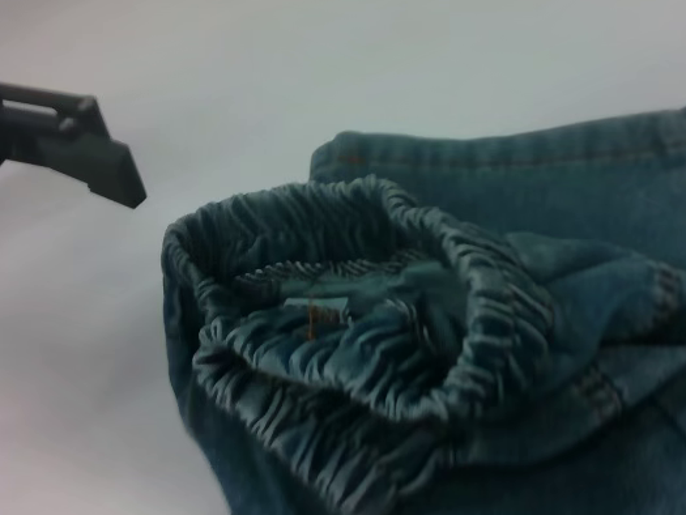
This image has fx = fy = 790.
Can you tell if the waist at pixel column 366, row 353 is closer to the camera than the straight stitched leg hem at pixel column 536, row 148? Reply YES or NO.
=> YES
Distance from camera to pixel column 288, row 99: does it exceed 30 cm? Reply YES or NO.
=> YES
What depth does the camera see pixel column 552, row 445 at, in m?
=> About 0.259 m from the camera.
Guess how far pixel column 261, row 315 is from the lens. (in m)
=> It's 0.262 m away.
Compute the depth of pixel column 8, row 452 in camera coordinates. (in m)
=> Looks like 0.347 m.
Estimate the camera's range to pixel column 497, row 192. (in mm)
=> 363 mm.
